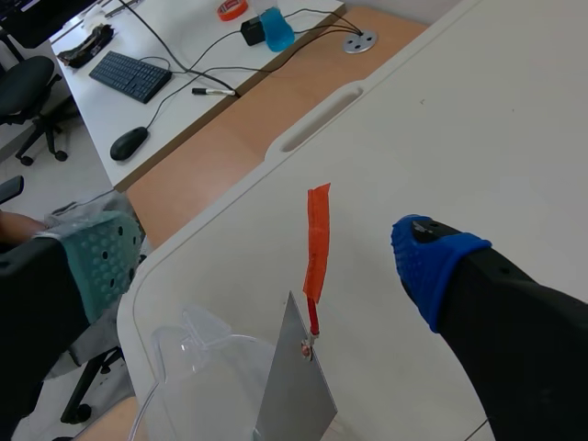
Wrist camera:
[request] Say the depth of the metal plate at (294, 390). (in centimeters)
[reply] 13.7
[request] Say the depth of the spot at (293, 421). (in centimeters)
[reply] 14.3
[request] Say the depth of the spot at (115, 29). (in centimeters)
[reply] 129.7
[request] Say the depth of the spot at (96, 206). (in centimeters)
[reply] 101.5
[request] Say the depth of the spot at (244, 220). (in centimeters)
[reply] 32.6
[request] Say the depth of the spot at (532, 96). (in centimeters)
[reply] 28.8
